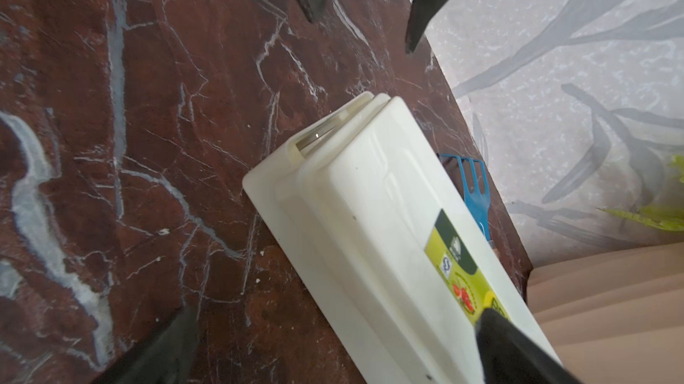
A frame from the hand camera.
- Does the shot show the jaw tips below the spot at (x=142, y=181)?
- Yes
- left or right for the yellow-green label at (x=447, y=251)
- Right
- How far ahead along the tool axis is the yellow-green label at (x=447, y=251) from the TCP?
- Approx. 48 millimetres
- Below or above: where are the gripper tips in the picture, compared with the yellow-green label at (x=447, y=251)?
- Below
